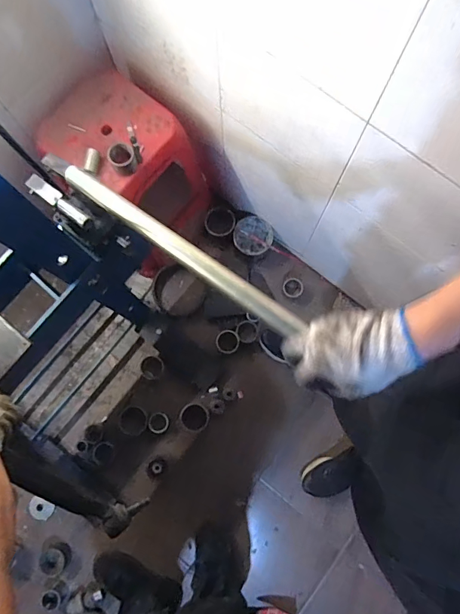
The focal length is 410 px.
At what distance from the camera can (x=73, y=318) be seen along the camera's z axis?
1280 millimetres

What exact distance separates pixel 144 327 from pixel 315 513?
0.748 m

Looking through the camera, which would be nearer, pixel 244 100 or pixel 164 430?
pixel 244 100

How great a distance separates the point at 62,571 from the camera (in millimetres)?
1160

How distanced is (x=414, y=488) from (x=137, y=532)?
1.003m

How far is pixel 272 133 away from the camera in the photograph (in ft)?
2.894

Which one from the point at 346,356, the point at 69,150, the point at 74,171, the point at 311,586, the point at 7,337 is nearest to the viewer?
the point at 346,356

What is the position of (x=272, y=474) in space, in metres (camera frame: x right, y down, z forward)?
(0.129, 0.504, 1.236)

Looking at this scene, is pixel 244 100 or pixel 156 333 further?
pixel 156 333

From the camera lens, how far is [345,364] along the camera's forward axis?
0.455 metres

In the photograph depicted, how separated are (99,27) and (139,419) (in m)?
1.014

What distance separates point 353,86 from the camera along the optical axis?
2.092 ft

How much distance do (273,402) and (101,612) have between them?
2.430 ft

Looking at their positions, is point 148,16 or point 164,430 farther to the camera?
point 164,430

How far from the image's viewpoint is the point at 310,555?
3.879 ft

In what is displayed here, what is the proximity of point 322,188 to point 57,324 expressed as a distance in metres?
0.866

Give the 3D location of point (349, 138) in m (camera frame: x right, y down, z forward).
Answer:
(0.211, -0.296, 0.728)

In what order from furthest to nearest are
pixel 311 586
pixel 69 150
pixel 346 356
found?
pixel 311 586, pixel 69 150, pixel 346 356

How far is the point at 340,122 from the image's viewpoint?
711 millimetres

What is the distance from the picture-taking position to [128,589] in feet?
3.788

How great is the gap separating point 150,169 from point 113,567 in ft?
3.567

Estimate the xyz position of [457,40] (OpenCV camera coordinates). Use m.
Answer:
(0.259, -0.302, 0.468)

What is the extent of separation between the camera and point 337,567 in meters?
1.167
